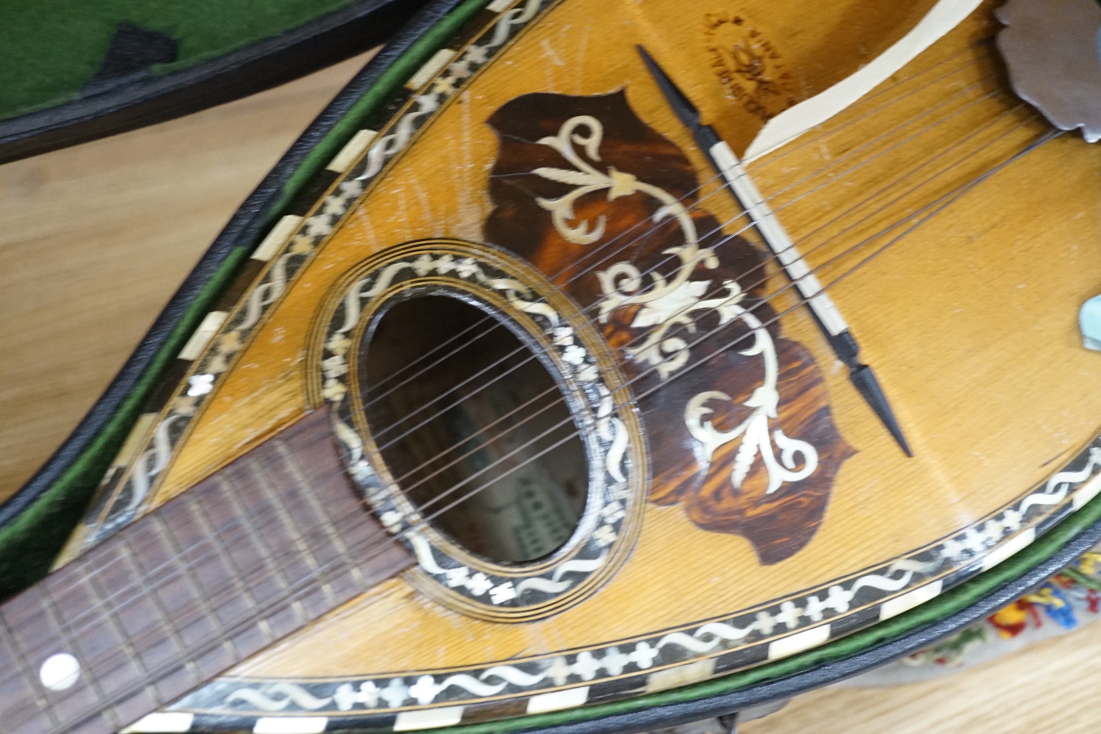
What distance separates the mandolin soundhole at (474, 429) from the camera in inches?
12.1 inches
What's the range from the camera to the tortoiseshell pickguard at (631, 329) in inches?
9.9 inches
How far from the camera would you say pixel (686, 431) is in inches?
9.9 inches
